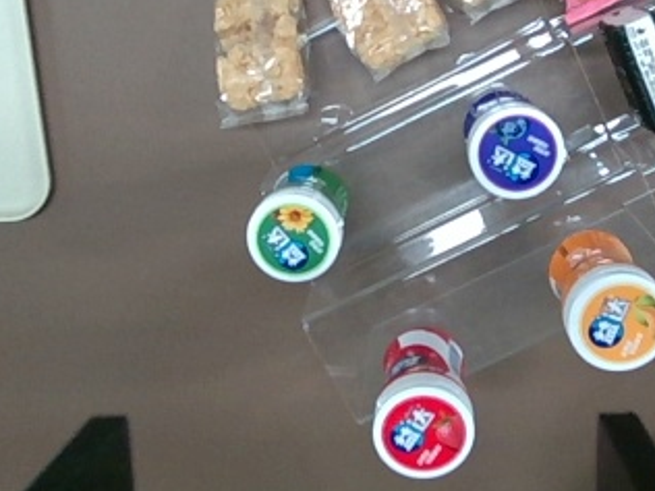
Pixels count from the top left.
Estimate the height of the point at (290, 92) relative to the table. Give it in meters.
~0.058 metres
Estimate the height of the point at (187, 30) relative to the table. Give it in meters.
~0.000 metres
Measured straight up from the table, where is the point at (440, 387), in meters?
~0.228 metres
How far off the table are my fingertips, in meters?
~0.479 metres
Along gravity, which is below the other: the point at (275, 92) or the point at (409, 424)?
the point at (275, 92)
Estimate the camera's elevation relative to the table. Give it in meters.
~0.620 metres
